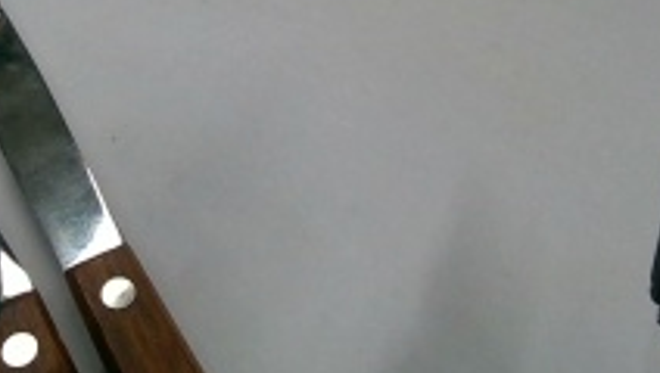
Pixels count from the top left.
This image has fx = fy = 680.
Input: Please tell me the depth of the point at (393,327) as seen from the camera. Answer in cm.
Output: Looks like 13.7 cm.
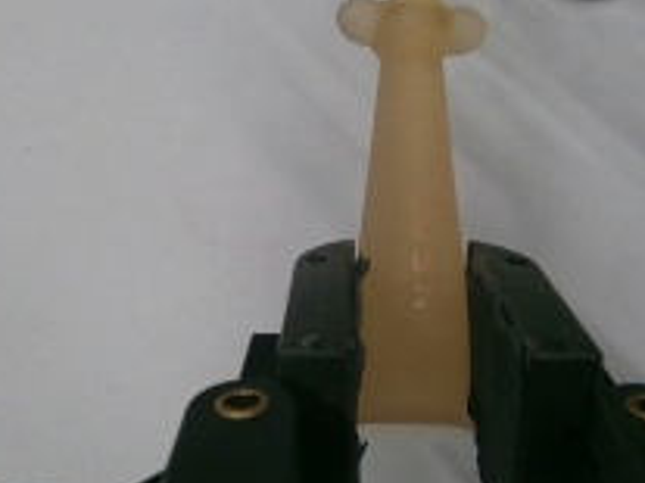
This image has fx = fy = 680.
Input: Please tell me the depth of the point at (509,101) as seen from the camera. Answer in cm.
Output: Looks like 16.3 cm.
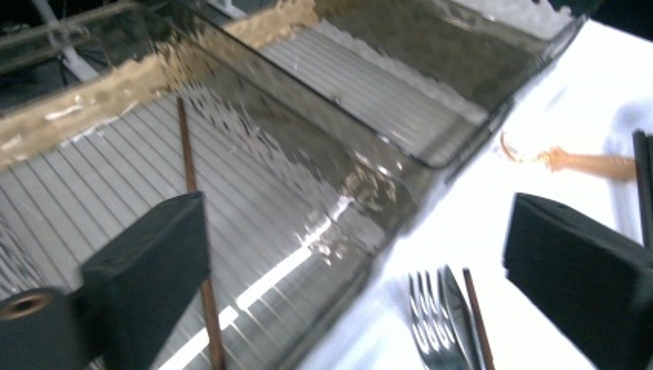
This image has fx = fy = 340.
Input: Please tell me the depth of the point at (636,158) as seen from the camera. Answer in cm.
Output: Looks like 26.9 cm.
